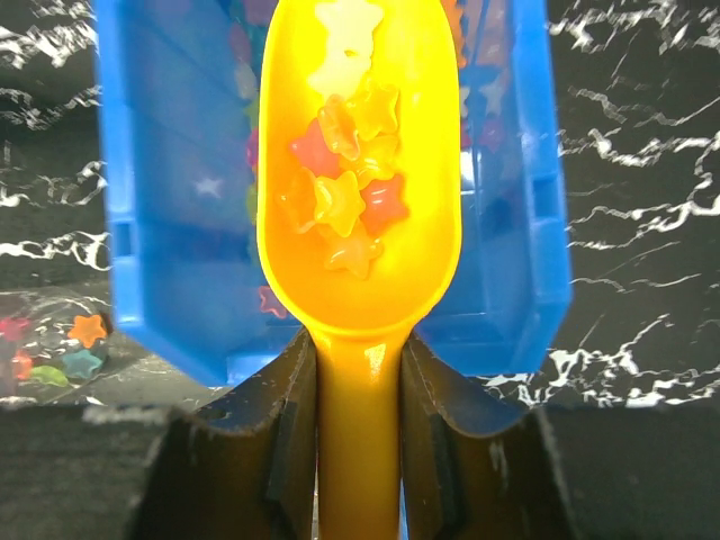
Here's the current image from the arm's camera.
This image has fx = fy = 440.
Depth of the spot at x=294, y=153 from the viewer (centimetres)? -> 11.7
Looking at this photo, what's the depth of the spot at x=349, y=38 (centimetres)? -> 11.8
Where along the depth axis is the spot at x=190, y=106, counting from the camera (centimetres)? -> 19.4
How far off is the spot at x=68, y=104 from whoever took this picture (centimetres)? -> 29.9
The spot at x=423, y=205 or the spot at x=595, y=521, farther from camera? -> spot at x=423, y=205
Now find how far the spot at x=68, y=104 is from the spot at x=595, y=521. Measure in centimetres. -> 37.3
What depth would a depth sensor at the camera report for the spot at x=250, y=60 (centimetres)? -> 25.8
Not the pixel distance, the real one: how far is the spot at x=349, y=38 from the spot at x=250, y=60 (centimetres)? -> 16.6
